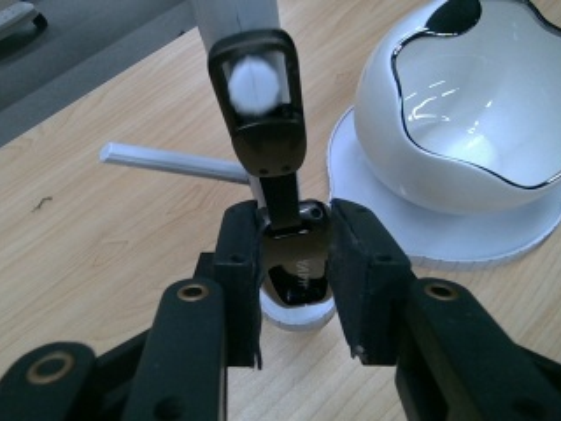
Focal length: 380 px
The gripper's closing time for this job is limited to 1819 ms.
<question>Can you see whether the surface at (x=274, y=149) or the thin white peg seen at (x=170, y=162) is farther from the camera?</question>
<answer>The thin white peg seen at (x=170, y=162).</answer>
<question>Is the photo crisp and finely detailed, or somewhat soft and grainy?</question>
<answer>Somewhat soft and grainy</answer>
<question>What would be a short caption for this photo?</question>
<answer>Gripper holding a glossy black object</answer>
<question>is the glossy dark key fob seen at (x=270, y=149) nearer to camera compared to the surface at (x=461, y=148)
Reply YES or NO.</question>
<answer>YES.</answer>
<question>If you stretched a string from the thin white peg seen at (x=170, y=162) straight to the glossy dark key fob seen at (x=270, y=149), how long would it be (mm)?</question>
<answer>Around 58 mm.</answer>
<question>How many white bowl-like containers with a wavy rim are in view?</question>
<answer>One</answer>
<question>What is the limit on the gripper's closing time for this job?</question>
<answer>1819 ms</answer>
